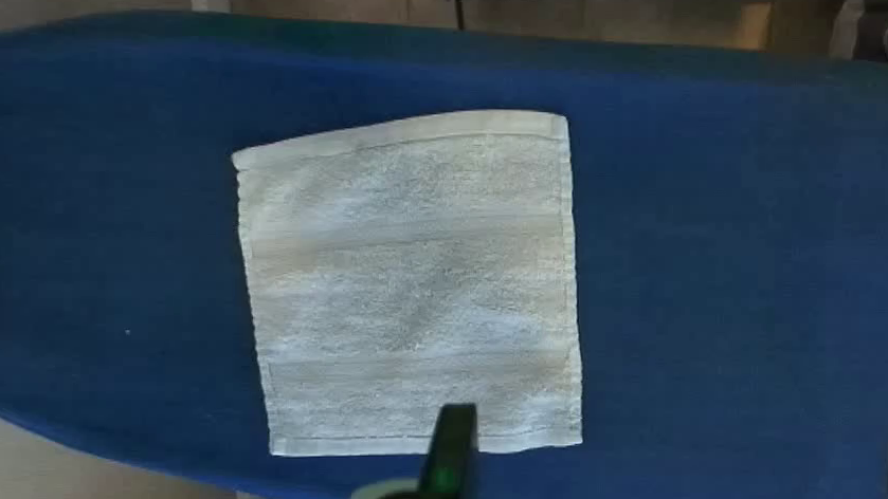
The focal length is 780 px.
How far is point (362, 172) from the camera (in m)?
0.52
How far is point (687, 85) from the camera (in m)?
0.47
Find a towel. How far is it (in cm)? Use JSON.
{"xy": [408, 229], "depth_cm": 52.5}
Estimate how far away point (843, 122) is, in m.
0.45
